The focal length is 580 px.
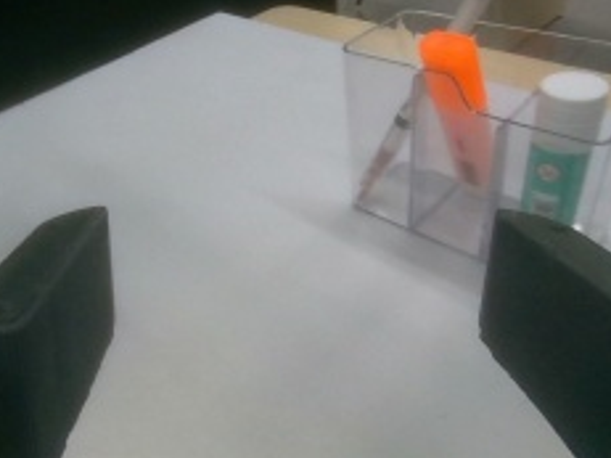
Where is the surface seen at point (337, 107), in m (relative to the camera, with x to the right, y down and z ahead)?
(0.024, -0.095, 0.449)

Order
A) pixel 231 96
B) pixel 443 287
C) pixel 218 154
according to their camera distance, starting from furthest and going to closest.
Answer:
pixel 231 96 > pixel 218 154 > pixel 443 287

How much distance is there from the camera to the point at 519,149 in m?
0.26

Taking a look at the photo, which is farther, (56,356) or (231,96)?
(231,96)

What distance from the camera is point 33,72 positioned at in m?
0.82

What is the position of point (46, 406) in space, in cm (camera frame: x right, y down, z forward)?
(-3.1, 2.2, 6.7)

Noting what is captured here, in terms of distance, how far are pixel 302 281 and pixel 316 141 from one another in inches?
5.44

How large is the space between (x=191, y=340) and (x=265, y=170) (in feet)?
0.48

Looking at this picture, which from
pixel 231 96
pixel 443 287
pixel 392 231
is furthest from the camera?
pixel 231 96

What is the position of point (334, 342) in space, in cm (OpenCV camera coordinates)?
(1.3, 5.4, 27.9)

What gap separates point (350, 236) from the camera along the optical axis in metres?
0.34

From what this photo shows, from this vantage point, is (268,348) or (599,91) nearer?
(599,91)

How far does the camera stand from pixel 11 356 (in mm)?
61

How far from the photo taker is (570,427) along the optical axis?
0.271ft

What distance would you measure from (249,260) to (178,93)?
0.23 metres

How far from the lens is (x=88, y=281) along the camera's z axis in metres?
0.08

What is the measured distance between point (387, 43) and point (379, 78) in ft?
0.14

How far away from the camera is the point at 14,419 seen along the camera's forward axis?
64 mm

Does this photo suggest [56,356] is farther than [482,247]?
No

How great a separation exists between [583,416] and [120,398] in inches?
8.85

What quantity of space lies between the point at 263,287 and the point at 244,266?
0.02 meters

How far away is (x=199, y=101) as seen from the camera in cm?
47.5

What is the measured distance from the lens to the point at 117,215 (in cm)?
36.6
